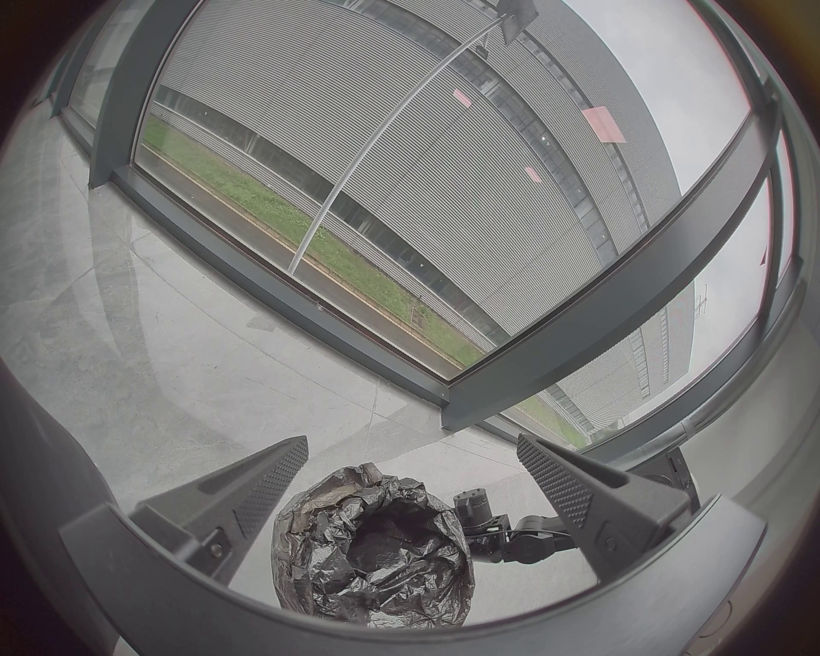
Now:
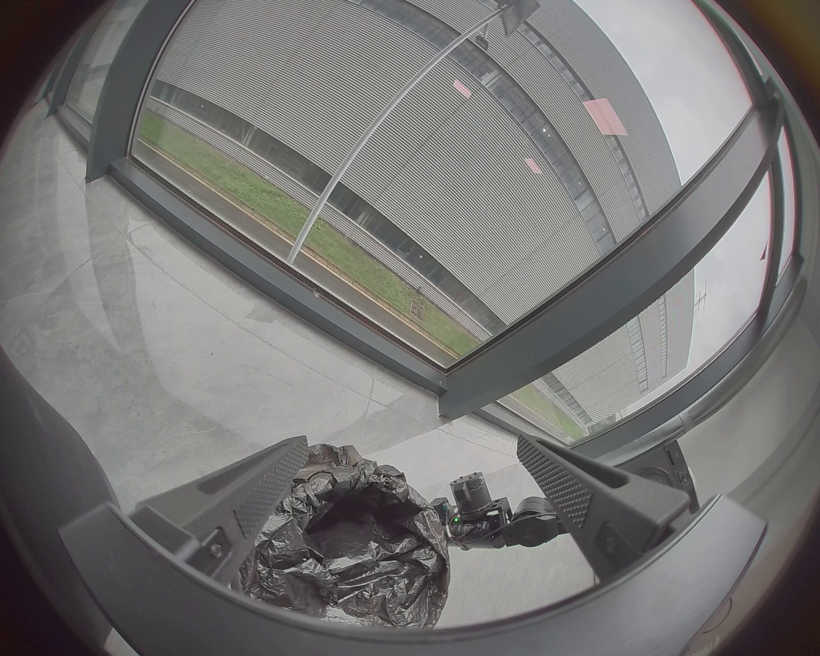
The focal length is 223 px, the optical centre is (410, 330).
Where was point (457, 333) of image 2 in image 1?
[459, 343]
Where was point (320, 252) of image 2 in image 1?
[322, 260]
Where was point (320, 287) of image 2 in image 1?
[321, 298]
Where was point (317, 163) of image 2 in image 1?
[319, 172]
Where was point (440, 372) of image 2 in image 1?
[442, 384]
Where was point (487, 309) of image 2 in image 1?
[488, 318]
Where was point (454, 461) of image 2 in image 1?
[456, 473]
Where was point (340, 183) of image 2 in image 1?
[342, 192]
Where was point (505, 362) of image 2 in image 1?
[508, 372]
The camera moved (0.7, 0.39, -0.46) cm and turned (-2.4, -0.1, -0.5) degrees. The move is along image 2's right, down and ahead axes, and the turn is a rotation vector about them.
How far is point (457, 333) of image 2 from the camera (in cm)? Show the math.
Same point in image 1: (459, 343)
Lens distortion: small
Without the rotation = (459, 343) rotated by (2.4, 0.1, 0.5) degrees = (459, 334)
Disparity in x = 459 - 457 = 2 px, too small to triangulate
Depth ≈ 68.8 cm
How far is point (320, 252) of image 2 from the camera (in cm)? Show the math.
Same point in image 1: (322, 260)
Lens distortion: small
Without the rotation = (322, 260) rotated by (2.4, 0.1, 0.5) degrees = (322, 249)
Disparity in y = 249 - 252 = -3 px, too small to triangulate
Depth ≈ 53.2 cm
